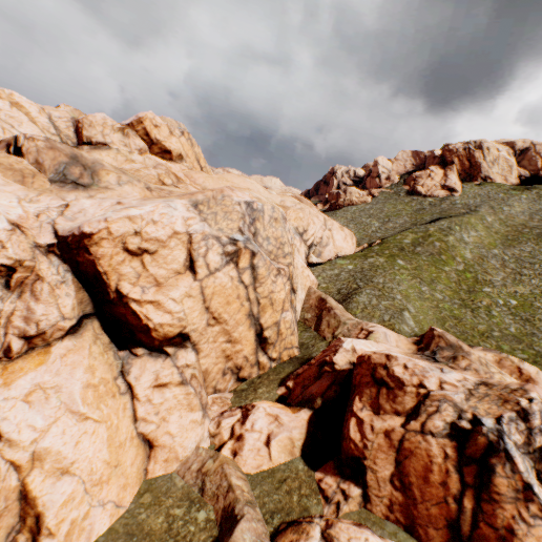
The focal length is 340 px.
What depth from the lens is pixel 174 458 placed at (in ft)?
65.5

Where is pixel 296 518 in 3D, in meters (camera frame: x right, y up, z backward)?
(1.33, -12.61, -16.33)

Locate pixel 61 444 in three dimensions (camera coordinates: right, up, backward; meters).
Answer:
(-10.26, -8.60, -16.61)

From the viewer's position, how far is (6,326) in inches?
758

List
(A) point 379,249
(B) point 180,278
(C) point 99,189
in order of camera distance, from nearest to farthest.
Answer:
(B) point 180,278, (C) point 99,189, (A) point 379,249

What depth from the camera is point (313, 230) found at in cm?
4628

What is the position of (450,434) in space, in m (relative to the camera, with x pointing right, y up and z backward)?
(9.14, -8.35, -16.20)

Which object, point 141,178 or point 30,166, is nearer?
point 30,166

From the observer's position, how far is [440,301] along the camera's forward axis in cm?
4017

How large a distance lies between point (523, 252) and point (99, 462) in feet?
203

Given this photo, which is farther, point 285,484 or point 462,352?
point 462,352

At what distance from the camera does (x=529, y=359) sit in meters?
30.4

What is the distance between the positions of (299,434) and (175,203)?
18.6 meters

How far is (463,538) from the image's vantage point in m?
14.0

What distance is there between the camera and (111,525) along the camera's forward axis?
16293 millimetres

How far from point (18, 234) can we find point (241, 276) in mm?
13870

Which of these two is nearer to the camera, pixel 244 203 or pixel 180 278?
pixel 180 278

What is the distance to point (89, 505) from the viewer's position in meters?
16.2

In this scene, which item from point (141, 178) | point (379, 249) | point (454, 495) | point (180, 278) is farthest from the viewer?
point (379, 249)

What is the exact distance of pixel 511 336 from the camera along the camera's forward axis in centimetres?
3443

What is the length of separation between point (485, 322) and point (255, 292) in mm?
28062

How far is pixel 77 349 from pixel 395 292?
3256 cm

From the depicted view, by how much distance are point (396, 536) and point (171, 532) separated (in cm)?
1090
